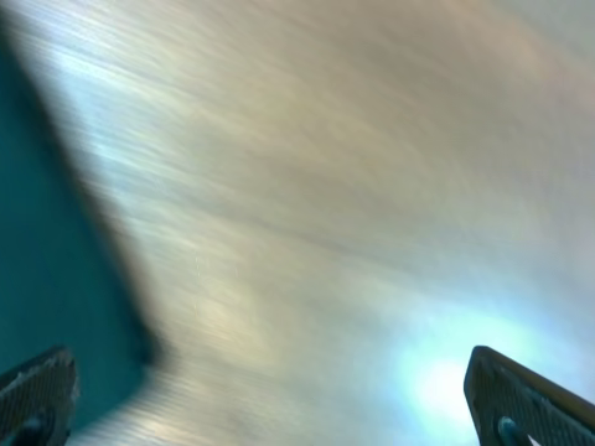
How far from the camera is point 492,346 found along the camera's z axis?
1.010 feet

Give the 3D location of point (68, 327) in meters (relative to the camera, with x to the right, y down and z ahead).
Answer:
(-0.124, 0.057, 0.210)

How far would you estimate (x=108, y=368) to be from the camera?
216mm

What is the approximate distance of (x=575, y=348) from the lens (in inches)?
13.25

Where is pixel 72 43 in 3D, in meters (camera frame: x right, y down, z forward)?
(-0.129, -0.103, 0.222)

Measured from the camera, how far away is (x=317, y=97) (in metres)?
0.273

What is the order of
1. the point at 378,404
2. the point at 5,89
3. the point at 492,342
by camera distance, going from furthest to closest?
the point at 492,342 > the point at 378,404 > the point at 5,89

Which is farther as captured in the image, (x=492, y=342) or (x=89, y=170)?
(x=492, y=342)

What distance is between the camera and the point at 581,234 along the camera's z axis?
0.348 metres

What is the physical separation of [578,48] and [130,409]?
1.459 feet

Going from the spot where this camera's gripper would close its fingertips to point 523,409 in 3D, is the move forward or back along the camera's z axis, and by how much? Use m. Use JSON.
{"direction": "back", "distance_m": 0.018}

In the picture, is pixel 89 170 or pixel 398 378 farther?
pixel 398 378

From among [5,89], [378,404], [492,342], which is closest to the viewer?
[5,89]

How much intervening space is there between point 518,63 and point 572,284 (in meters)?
0.186

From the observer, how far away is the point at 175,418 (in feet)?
0.743

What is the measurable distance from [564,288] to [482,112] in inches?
6.24

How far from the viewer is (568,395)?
0.234 feet

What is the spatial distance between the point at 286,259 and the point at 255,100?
0.104 metres

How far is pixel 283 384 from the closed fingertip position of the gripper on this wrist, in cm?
16.9

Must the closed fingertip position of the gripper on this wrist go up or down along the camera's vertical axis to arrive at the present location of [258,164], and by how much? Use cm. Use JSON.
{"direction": "up", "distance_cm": 7.1}

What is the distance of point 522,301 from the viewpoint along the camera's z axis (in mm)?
321

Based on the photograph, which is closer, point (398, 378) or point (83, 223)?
point (83, 223)

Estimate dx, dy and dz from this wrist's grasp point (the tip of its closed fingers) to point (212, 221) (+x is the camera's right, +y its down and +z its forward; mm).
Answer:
(-46, -35, 147)

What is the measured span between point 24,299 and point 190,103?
0.472 ft

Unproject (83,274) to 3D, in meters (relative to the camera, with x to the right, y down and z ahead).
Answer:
(-0.118, 0.028, 0.215)

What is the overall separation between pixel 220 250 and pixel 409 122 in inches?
6.53

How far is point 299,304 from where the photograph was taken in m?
0.258
